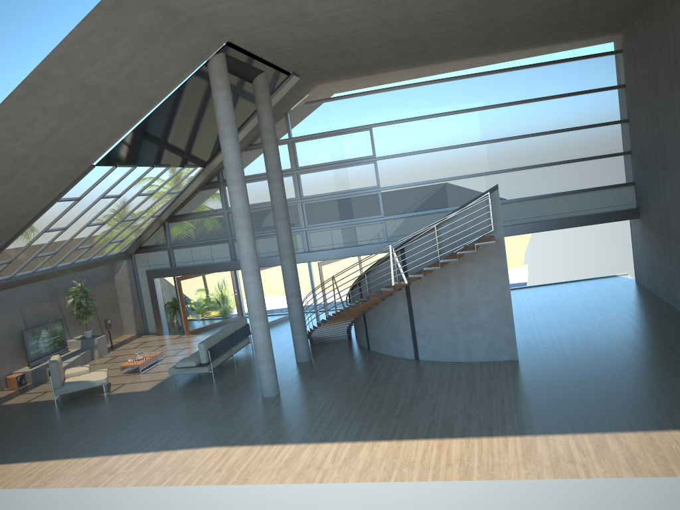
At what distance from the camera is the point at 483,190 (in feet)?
56.4

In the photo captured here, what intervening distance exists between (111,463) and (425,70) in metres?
13.3

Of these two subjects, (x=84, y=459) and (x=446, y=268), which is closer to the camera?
(x=84, y=459)

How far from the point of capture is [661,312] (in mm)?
14092

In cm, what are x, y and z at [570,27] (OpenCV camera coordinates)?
(570, -562, 1455)

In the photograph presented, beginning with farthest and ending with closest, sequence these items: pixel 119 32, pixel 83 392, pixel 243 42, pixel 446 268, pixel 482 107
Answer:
pixel 482 107 → pixel 83 392 → pixel 446 268 → pixel 243 42 → pixel 119 32

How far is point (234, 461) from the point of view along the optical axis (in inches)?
366

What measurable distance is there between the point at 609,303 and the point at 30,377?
51.8 ft

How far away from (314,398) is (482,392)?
10.7 feet

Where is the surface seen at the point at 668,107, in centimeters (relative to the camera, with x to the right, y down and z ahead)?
(728, -327, 1305)

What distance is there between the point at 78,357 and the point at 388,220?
986 centimetres

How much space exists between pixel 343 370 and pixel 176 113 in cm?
668

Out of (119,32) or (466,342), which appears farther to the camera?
(466,342)

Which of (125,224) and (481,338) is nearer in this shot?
(481,338)

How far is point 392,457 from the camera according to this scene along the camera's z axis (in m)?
8.64

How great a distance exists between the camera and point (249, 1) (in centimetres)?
934

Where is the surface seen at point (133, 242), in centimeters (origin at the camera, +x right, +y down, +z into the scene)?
(-681, -40, 1940)

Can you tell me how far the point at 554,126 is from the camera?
1685cm

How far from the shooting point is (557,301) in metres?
16.7

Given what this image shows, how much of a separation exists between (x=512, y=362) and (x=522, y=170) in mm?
7038

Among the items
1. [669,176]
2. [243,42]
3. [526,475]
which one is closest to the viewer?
[526,475]

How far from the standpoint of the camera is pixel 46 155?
422 inches

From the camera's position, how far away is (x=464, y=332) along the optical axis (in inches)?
488
